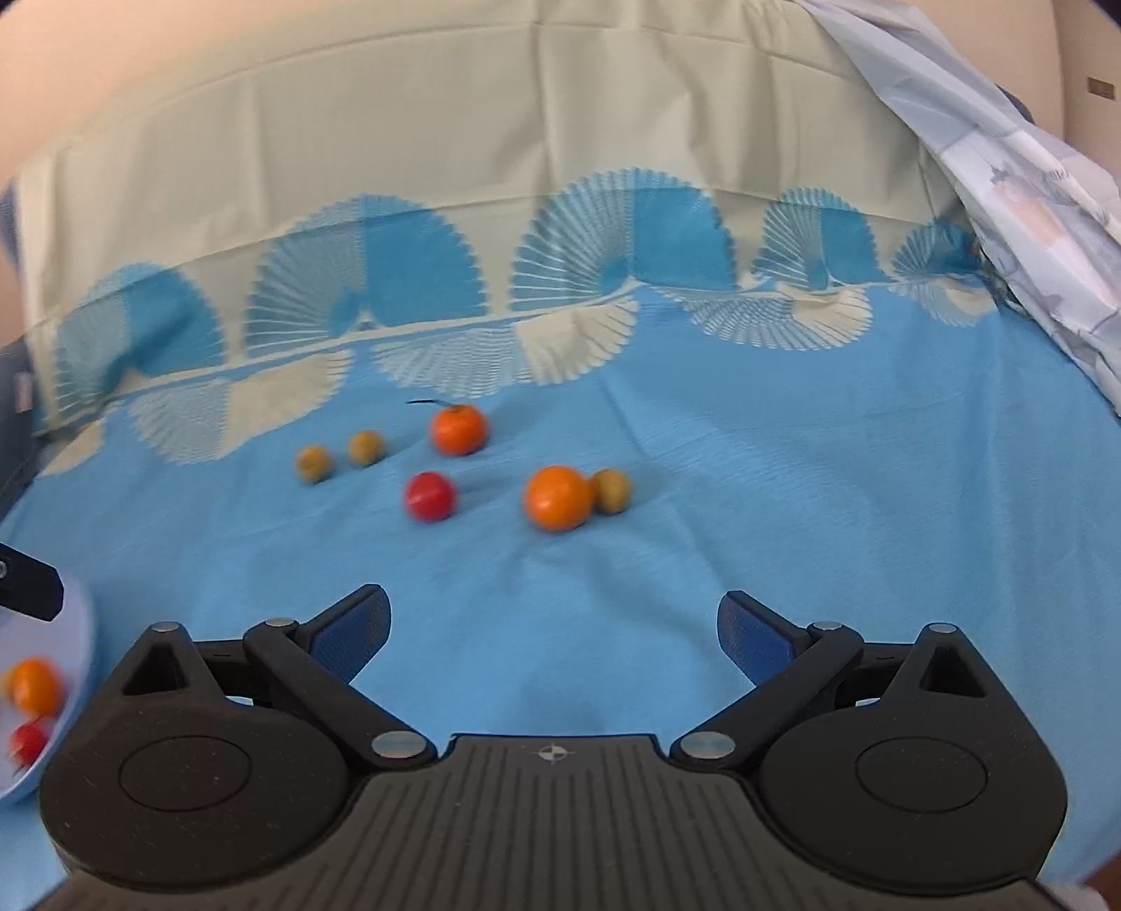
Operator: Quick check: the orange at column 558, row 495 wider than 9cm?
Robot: no
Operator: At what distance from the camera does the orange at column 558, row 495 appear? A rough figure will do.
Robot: around 29cm
